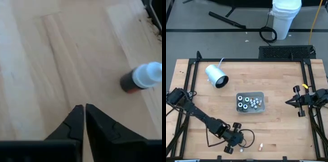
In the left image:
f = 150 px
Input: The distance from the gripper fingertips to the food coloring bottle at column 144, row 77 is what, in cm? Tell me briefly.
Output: That's about 4.8 cm.
